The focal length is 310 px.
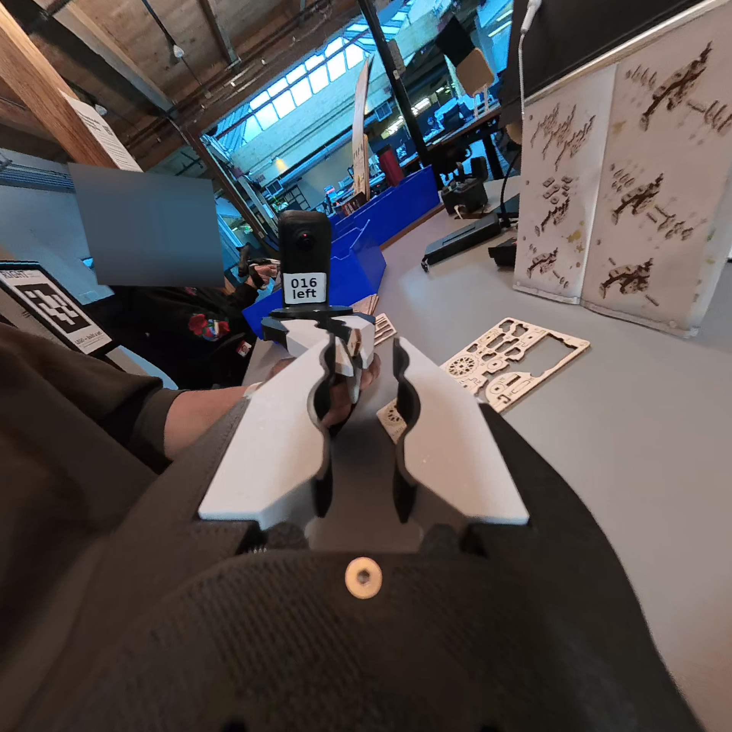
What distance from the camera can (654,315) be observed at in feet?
0.693

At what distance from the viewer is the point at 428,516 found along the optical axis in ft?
0.234

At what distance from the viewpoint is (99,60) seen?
3.543 meters

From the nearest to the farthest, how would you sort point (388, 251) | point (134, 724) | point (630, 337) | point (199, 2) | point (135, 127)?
point (134, 724), point (630, 337), point (388, 251), point (199, 2), point (135, 127)

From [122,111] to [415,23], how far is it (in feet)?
15.458

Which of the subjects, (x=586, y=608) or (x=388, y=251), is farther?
(x=388, y=251)

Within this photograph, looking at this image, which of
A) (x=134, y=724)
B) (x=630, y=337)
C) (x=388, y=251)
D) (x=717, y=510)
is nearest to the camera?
(x=134, y=724)

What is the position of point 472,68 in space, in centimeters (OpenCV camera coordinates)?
(75.0, -210.3, 217.1)

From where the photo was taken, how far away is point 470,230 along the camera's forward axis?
528mm

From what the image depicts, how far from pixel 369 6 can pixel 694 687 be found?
2.014 metres

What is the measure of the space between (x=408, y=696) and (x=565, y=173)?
0.336 meters

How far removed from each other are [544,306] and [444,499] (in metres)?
0.293

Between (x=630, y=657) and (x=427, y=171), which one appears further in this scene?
(x=427, y=171)

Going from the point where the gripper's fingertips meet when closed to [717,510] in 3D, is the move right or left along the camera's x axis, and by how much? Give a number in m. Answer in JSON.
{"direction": "right", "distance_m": 0.150}

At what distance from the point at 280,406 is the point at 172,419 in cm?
36.8

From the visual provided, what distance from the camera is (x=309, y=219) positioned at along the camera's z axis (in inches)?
10.17

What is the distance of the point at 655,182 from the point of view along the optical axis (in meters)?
0.191

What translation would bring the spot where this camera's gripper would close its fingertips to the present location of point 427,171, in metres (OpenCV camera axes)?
(0.172, -0.532, 0.710)

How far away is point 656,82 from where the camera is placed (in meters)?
0.180

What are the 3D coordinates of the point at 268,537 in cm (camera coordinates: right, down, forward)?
(-2.0, 3.6, 6.4)

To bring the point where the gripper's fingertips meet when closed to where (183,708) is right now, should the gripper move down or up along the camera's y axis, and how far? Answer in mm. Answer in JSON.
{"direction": "down", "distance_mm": 57}

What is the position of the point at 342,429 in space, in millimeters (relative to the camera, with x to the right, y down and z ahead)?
(-24, 66, 319)

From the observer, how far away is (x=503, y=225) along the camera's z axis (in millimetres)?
498

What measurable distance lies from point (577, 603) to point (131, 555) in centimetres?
7.8

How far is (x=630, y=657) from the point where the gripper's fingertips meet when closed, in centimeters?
12.8

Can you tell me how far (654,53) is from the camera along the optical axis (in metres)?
0.179

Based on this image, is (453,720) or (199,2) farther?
(199,2)
